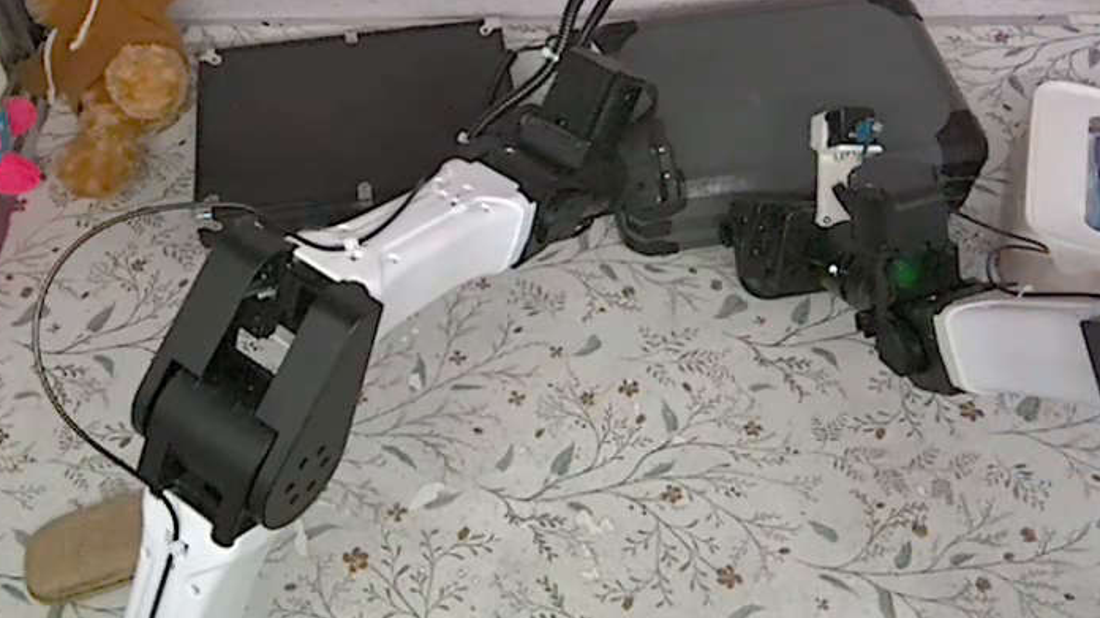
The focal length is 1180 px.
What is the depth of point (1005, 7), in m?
1.283
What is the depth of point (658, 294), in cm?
103.8
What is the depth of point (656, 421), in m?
0.962
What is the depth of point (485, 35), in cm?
115.2
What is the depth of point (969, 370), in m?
0.716
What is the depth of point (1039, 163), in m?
1.024
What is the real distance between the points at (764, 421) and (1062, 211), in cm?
31.1
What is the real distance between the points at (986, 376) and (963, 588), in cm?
26.3
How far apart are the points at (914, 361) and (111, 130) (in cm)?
70.9
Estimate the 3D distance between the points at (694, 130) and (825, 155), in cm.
14.5
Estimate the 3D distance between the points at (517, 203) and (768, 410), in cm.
37.0
